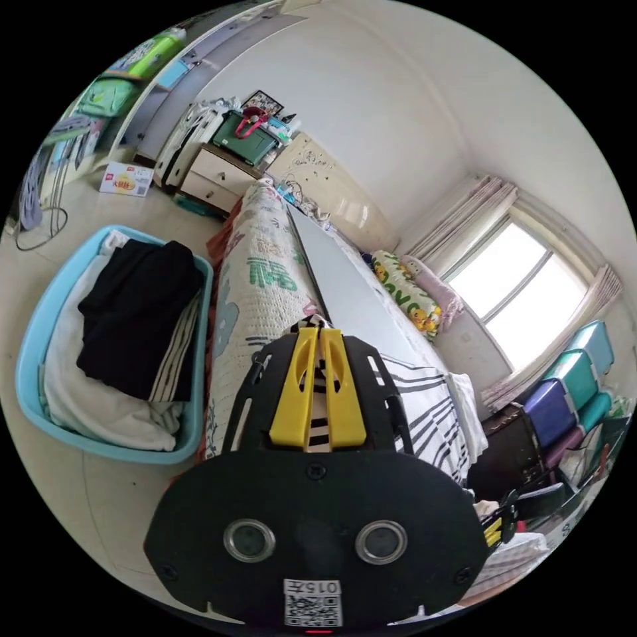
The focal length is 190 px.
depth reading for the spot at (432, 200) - 240 centimeters.
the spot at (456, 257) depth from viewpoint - 215 centimeters.
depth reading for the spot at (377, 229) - 267 centimeters.
